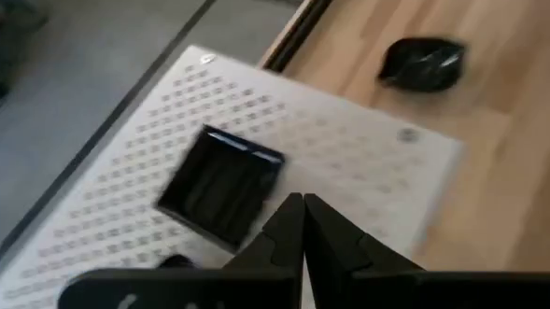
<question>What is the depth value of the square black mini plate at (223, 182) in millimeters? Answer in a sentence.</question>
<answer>The distance from the camera to the square black mini plate at (223, 182) is 190 mm.</answer>
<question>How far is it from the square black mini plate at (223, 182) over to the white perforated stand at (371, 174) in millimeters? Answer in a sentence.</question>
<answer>The 3D distance between the square black mini plate at (223, 182) and the white perforated stand at (371, 174) comes to 90 mm.</answer>
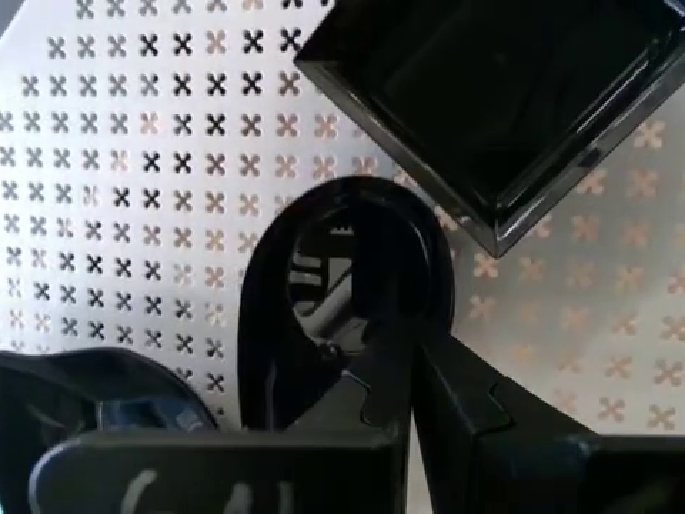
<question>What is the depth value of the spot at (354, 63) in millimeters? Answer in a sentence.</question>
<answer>The distance from the camera to the spot at (354, 63) is 106 mm.</answer>
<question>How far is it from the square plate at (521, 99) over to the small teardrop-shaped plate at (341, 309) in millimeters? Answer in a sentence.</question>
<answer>The 3D distance between the square plate at (521, 99) and the small teardrop-shaped plate at (341, 309) comes to 69 mm.</answer>
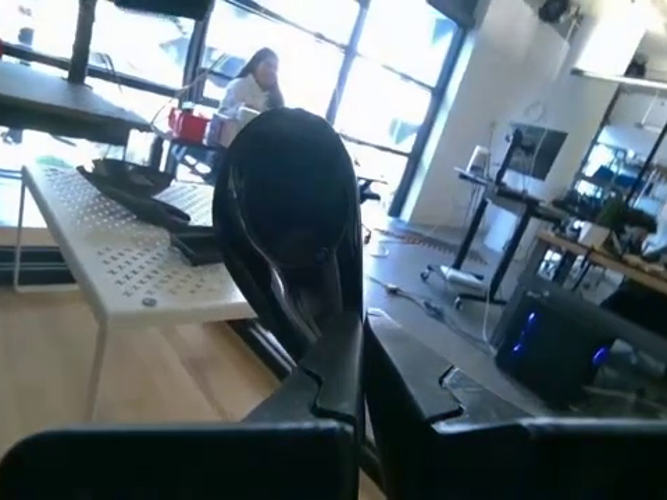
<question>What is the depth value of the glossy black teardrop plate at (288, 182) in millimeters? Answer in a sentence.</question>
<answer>The distance from the camera to the glossy black teardrop plate at (288, 182) is 134 mm.</answer>
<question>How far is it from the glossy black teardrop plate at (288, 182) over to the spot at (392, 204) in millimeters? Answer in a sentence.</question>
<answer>The 3D distance between the glossy black teardrop plate at (288, 182) and the spot at (392, 204) comes to 5083 mm.</answer>
